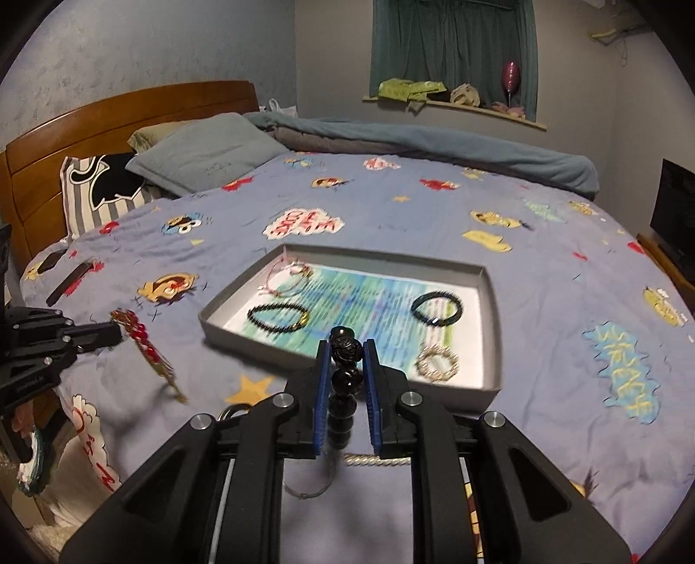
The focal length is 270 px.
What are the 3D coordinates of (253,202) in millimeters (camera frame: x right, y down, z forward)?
(-238, -218, 655)

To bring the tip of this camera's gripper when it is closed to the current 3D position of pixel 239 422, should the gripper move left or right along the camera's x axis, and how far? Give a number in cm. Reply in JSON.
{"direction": "left", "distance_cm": 3.5}

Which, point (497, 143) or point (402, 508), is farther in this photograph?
point (497, 143)

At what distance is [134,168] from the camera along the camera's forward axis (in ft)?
2.327

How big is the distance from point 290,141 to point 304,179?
57.9cm

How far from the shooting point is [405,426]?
7.2 cm

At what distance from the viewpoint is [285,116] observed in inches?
49.01

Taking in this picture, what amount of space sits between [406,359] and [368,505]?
14.0 cm

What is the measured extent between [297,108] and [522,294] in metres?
2.609

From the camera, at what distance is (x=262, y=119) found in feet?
4.113

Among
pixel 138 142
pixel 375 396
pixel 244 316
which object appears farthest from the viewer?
pixel 138 142

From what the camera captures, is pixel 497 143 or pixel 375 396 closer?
pixel 375 396

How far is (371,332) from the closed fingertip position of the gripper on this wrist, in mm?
152

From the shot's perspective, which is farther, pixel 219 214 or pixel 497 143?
pixel 497 143

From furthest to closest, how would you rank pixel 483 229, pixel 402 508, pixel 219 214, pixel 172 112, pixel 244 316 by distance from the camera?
pixel 172 112
pixel 219 214
pixel 483 229
pixel 244 316
pixel 402 508

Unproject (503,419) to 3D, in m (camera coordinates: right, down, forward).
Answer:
(0.049, 0.042, 0.064)

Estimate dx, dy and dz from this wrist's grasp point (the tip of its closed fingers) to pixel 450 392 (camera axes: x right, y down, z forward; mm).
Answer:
(78, 43, 47)

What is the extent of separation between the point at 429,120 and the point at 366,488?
2.431 meters

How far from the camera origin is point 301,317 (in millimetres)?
301

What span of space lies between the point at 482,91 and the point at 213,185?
2715 millimetres

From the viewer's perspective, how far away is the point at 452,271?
327mm

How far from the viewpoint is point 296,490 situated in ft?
0.516

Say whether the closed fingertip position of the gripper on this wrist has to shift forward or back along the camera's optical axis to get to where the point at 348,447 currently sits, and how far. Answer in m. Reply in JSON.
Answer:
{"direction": "forward", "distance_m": 0.049}

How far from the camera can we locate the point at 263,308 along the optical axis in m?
0.314

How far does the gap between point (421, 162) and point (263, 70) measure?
1.611 meters

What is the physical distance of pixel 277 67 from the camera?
1681mm

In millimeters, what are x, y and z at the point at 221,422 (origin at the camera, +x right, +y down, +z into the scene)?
(-40, 45, 72)
